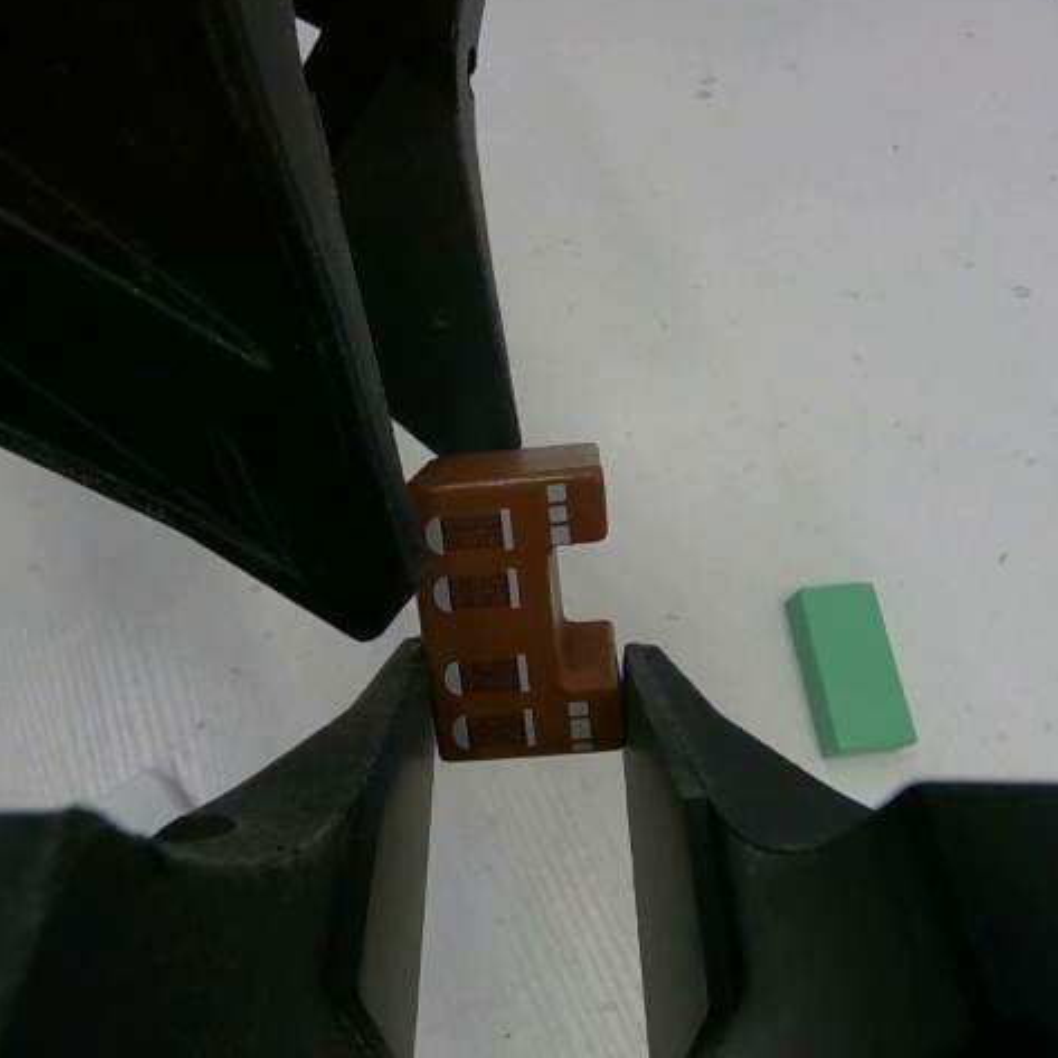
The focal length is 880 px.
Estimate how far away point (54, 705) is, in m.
0.28
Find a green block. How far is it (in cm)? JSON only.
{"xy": [837, 627], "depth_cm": 30.6}
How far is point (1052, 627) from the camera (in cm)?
32.7
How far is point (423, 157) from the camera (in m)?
0.16
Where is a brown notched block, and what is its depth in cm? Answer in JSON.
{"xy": [524, 678], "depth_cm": 13.3}
